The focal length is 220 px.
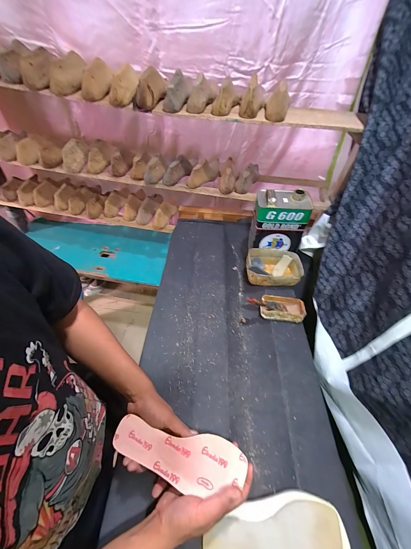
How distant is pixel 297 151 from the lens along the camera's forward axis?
119.3 cm

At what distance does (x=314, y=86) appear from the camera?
3.542 ft

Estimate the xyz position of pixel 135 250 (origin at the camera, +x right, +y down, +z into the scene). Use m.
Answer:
(-0.401, -0.138, 1.275)

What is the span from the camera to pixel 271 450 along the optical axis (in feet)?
1.645

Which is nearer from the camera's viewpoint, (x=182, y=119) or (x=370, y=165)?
(x=370, y=165)

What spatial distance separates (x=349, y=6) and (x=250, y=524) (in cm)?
169.1

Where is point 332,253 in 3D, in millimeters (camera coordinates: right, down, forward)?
(428, -70, 755)

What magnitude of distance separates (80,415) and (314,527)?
456 mm

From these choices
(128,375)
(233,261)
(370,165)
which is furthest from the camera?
(233,261)

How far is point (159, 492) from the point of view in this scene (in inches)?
14.79

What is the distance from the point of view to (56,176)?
46.28 inches

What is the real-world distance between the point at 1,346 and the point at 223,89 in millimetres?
759

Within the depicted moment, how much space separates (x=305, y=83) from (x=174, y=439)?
4.850 feet

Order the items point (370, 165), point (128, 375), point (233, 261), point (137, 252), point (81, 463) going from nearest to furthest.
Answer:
point (81, 463), point (128, 375), point (370, 165), point (233, 261), point (137, 252)

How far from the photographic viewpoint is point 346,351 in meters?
0.664

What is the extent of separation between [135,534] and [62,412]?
232 millimetres

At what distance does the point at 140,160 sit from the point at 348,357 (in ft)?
3.149

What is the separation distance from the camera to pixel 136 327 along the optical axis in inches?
64.43

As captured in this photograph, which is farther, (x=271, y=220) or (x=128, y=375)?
(x=271, y=220)

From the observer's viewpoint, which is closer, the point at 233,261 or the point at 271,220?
the point at 271,220

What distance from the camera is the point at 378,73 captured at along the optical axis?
615mm

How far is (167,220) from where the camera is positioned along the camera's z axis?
983 millimetres

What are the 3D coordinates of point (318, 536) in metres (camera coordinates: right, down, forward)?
(0.197, 0.456, 0.389)
